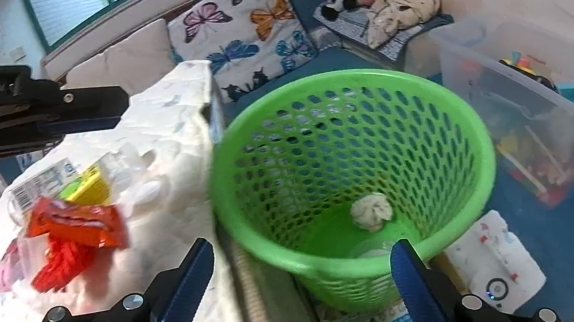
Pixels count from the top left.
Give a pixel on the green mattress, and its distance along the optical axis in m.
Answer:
not found
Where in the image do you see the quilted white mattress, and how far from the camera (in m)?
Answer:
column 186, row 193, 0.267 metres
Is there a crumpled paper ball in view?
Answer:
yep
